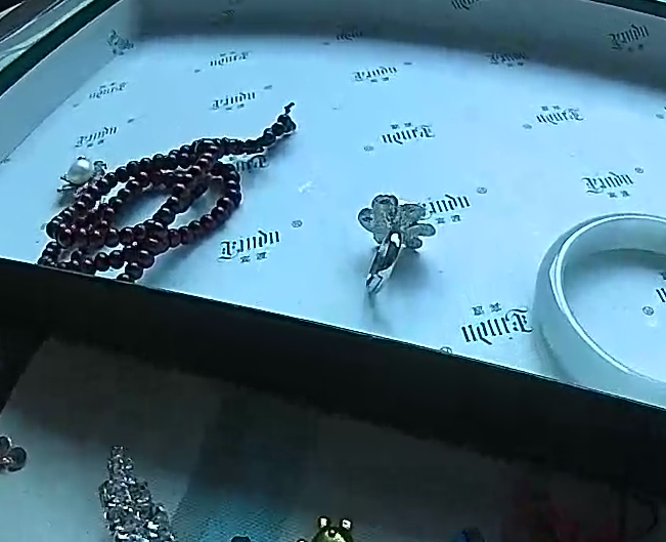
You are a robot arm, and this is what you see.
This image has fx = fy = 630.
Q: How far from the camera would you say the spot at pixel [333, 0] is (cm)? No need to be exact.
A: 29 centimetres
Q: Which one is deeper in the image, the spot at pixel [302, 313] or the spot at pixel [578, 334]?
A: the spot at pixel [302, 313]
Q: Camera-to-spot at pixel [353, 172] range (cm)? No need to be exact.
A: 21 centimetres
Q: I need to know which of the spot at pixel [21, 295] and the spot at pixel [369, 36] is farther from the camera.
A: the spot at pixel [369, 36]
